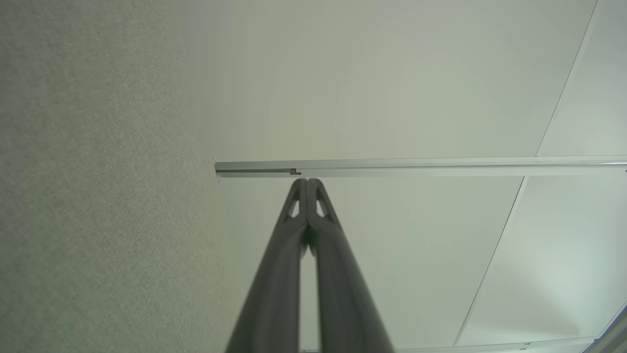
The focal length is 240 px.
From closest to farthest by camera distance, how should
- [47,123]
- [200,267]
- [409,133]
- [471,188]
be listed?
[47,123]
[200,267]
[409,133]
[471,188]

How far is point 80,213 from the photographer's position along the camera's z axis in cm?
15.9

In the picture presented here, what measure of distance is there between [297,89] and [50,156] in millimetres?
481

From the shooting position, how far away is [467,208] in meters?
0.719

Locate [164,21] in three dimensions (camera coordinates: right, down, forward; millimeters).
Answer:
(-175, -173, 275)

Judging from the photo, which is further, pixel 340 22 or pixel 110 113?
pixel 340 22

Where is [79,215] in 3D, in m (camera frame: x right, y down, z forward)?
(-0.161, 0.032, 0.158)

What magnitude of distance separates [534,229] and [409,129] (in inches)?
22.38

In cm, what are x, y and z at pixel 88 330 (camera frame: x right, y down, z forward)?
(-16.0, 11.5, 15.9)

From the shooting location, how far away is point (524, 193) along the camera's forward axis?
0.697m

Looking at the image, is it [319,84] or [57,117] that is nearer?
[57,117]

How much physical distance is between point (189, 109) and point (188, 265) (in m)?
0.207

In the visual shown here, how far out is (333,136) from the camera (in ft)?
2.038

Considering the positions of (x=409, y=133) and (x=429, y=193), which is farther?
(x=429, y=193)

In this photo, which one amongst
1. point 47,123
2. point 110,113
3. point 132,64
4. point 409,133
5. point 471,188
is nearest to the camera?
point 47,123

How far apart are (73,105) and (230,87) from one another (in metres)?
0.450

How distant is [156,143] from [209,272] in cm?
21.2

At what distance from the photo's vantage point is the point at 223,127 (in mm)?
626

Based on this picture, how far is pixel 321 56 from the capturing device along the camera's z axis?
53.5cm

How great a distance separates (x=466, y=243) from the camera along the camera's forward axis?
0.776 meters

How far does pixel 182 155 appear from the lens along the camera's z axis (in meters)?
0.300

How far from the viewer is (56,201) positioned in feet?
0.468

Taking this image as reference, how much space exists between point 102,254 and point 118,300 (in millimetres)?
44
